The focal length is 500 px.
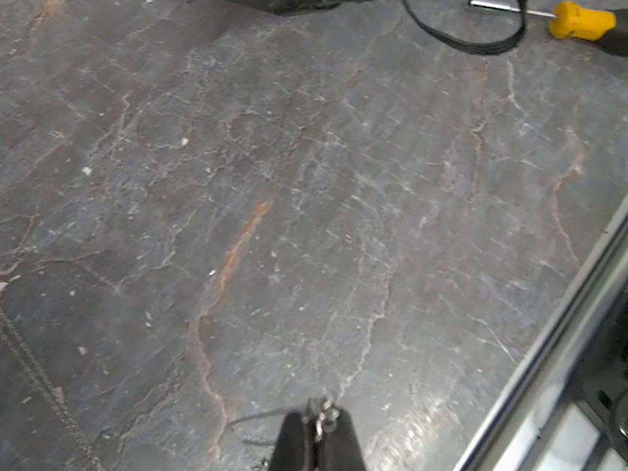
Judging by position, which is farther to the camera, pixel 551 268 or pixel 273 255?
pixel 551 268

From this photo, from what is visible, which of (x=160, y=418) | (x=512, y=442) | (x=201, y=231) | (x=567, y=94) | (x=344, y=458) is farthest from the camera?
(x=567, y=94)

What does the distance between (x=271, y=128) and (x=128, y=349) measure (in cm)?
13.7

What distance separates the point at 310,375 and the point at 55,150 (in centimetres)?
17.2

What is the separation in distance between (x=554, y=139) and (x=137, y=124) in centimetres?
28.5

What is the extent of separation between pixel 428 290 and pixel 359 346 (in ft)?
0.173

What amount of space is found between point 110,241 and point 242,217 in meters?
0.069

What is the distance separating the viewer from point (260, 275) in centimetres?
27.4

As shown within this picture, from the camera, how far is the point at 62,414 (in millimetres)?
233

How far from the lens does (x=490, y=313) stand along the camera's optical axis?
0.307 metres

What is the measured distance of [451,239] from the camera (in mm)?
313

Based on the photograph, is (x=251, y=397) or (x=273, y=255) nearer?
(x=251, y=397)

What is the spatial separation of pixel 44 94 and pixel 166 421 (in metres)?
0.172

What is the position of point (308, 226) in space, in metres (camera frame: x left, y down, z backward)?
(0.003, -0.006, -0.289)

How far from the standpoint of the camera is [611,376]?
0.311m

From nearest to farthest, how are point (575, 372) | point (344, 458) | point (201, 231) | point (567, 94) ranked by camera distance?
point (344, 458)
point (201, 231)
point (575, 372)
point (567, 94)

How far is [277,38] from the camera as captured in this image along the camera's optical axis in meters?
0.316

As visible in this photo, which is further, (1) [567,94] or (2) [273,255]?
(1) [567,94]

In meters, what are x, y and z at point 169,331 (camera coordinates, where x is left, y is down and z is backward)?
(0.071, 0.042, -0.254)

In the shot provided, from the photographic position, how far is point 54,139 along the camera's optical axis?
26.0 centimetres

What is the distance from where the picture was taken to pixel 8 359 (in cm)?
23.2

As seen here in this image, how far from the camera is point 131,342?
24.8cm

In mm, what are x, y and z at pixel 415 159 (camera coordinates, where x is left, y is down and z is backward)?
(-65, -47, -321)
